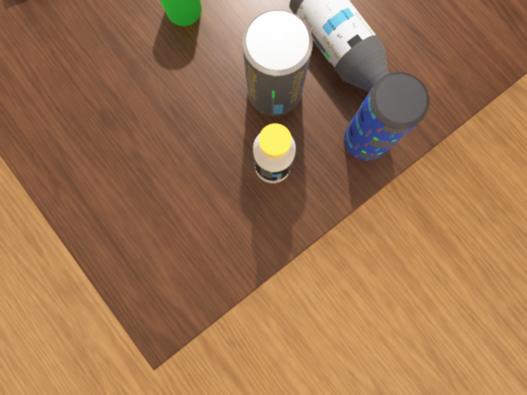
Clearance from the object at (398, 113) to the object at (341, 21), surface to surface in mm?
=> 9 mm
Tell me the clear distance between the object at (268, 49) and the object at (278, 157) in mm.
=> 38 mm
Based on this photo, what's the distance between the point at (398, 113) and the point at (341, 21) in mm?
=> 155 mm
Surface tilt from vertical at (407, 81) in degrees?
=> 89°
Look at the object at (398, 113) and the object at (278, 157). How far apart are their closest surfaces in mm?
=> 67 mm
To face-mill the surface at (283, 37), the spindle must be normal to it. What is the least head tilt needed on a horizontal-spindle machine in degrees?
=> 90°
